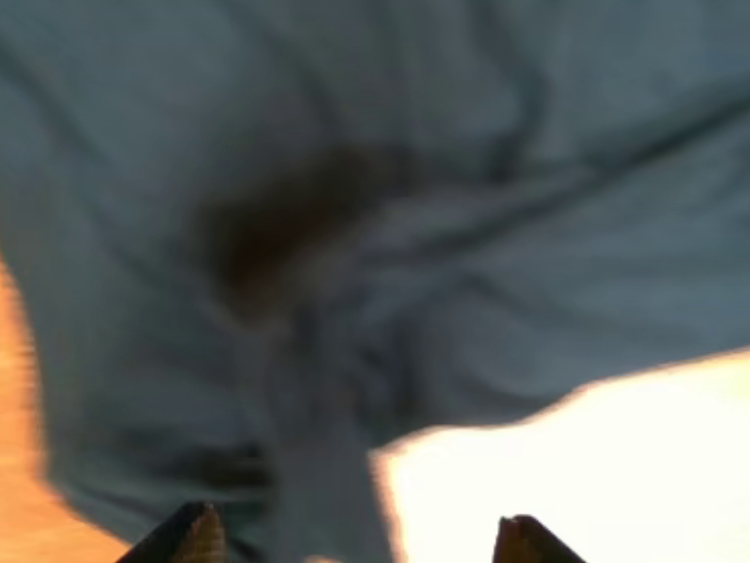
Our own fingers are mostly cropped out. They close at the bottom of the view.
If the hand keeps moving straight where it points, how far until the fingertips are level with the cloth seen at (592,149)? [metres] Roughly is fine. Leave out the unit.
0.15
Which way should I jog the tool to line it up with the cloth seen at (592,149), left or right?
right
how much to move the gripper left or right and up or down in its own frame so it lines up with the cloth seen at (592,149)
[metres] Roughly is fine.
0.08 right and 0.02 up
